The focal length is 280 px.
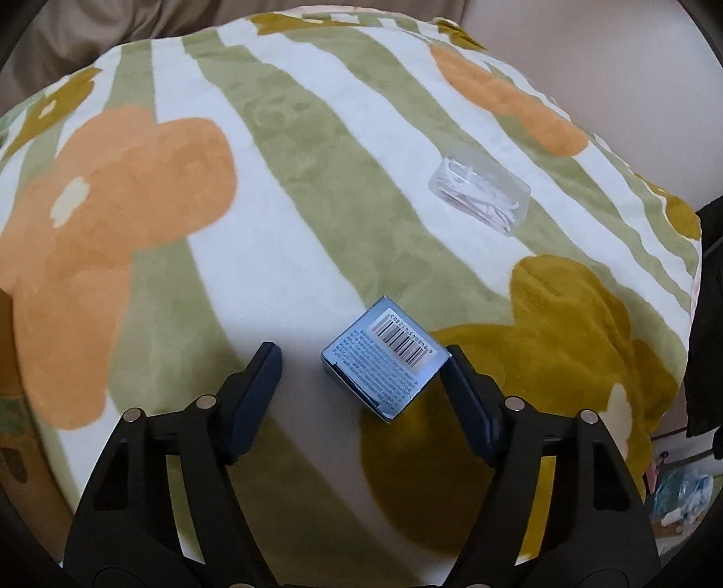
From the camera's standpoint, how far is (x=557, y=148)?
0.877 feet

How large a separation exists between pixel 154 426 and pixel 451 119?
0.327 m

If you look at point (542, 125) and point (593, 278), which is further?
point (542, 125)

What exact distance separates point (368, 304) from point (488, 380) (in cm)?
7.0

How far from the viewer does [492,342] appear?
128mm

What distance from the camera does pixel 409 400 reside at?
91 millimetres

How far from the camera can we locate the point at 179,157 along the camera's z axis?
0.148 meters

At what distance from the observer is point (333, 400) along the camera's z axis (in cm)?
11.0

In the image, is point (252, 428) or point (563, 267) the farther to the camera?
point (563, 267)

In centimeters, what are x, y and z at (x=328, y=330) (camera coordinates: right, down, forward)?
(-1.5, 2.5, 12.5)

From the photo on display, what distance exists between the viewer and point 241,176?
15.5 cm

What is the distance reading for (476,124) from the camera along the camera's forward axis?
0.851 feet

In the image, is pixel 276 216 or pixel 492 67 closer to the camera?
pixel 276 216

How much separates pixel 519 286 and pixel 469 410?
0.104 metres

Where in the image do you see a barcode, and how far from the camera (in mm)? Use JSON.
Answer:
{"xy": [401, 339], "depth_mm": 102}

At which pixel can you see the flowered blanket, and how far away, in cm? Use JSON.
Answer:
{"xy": [289, 253], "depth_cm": 14.0}

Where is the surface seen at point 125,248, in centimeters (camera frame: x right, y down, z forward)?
(-13.3, -1.5, 11.4)

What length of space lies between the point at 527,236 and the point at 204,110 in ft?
0.947

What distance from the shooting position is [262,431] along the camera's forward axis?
0.310 feet
